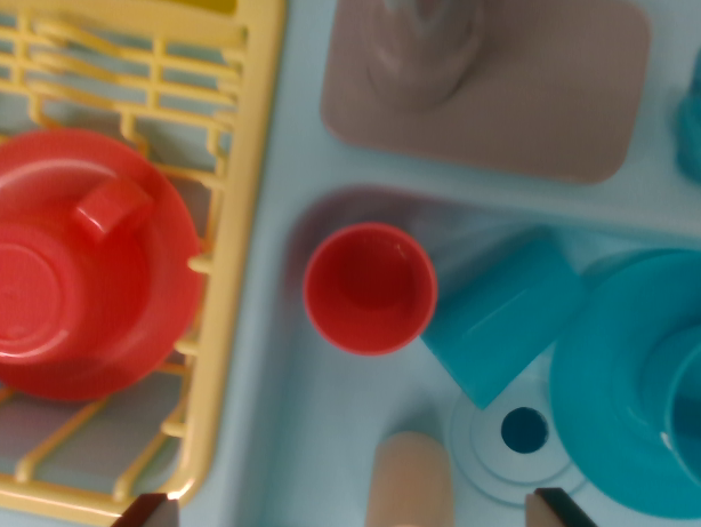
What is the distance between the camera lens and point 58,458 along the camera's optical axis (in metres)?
0.23

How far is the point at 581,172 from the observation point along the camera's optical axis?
19.1cm

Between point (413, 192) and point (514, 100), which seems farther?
point (413, 192)

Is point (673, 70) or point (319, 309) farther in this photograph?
point (319, 309)

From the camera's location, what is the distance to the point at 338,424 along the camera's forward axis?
27.5 centimetres

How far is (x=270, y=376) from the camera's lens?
0.23 m

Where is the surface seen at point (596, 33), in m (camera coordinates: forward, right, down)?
(0.182, 0.063, -0.059)

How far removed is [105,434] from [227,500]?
5.8cm

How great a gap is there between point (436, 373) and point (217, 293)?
0.346 feet

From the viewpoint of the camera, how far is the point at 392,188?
0.21 metres

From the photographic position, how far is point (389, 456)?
9.81 inches

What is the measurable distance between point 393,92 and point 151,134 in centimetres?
12.0

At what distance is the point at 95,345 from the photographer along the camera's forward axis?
0.24 meters

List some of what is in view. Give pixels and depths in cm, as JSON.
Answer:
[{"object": "teal plate", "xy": [613, 389], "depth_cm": 26.0}, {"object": "teal box-shaped bottle", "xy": [501, 317], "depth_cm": 24.3}, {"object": "yellow dish rack", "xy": [242, 182], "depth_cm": 20.0}, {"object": "beige rounded cylinder", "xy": [408, 489], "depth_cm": 22.1}, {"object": "upturned red cup", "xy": [35, 290], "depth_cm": 22.0}, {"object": "pale blue sink basin", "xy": [328, 422], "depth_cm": 27.5}]

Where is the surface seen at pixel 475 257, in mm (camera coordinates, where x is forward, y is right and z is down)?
(264, 47, -2)

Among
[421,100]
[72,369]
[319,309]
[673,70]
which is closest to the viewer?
[421,100]

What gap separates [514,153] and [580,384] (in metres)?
0.11

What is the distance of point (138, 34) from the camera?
0.23 metres
